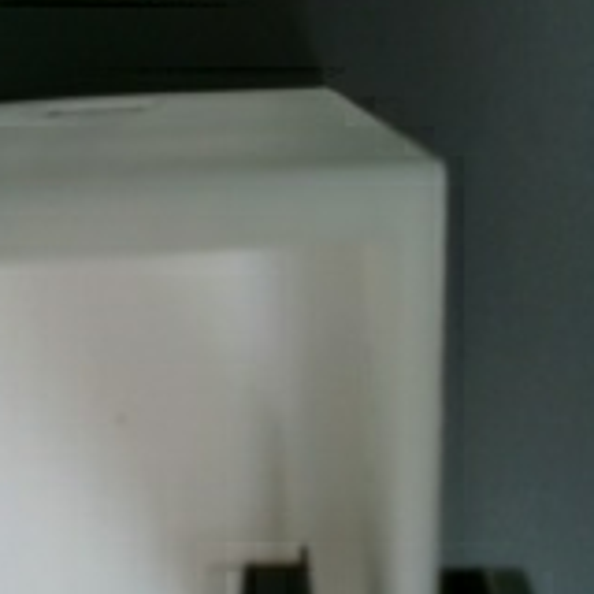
[request] what is distance of the surface at (480,536) to the camera
[reply] About 19.7 cm.
[request] Guess how far the surface at (551,413) is from the lens.
[reply] About 19.3 cm.
[request] Is distance camera to the surface at (443,232) smaller than 40 cm? Reply YES or NO.
[reply] YES.
[request] Camera-to-surface at (484,250) range?
[reply] About 18.4 cm.
[request] How far does the camera sit from the surface at (517,406)?
[reply] About 19.2 cm.
[request] i need the depth for the surface at (473,53)
[reply] About 17.7 cm.
[request] Checking: how far is the surface at (558,224) from my camera right now?
[reply] About 18.5 cm.
